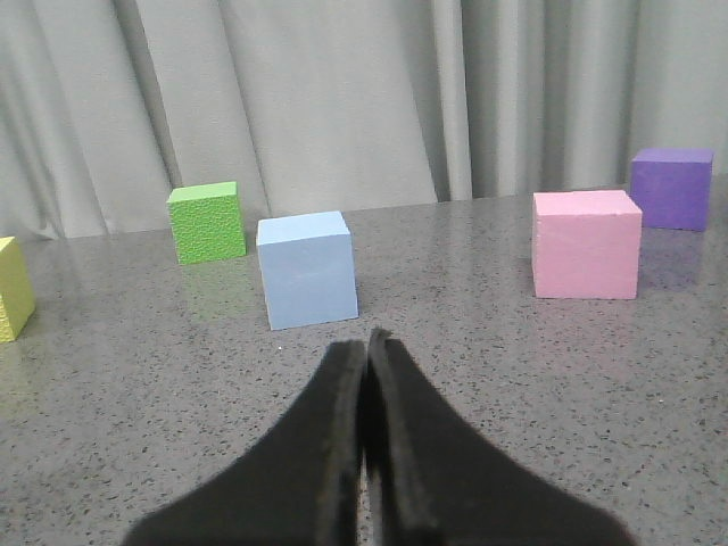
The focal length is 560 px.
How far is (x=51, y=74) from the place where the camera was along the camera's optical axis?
0.583m

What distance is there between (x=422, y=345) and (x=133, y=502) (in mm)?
172

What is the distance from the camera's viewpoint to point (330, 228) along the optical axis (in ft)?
1.222

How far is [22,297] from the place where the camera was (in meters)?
0.423

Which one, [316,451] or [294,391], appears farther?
[294,391]

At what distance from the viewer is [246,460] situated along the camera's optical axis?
0.072 m

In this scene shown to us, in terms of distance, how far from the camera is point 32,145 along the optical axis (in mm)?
611

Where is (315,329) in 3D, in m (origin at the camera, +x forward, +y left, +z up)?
(0.367, 0.032, -0.054)

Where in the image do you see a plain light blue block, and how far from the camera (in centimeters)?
(305, 270), 36.1 centimeters

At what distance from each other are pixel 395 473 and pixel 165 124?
2.003ft

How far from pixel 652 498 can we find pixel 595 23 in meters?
0.515

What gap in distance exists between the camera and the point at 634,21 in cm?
60.3

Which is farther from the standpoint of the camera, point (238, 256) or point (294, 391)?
point (238, 256)

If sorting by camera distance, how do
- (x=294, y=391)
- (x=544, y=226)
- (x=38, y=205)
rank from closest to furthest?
1. (x=294, y=391)
2. (x=544, y=226)
3. (x=38, y=205)

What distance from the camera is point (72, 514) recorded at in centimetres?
22.9

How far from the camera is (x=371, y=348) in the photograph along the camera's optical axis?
114 millimetres

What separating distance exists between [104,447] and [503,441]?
0.615 feet

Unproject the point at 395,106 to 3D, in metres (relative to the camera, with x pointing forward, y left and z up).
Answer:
(0.616, -0.034, 0.156)
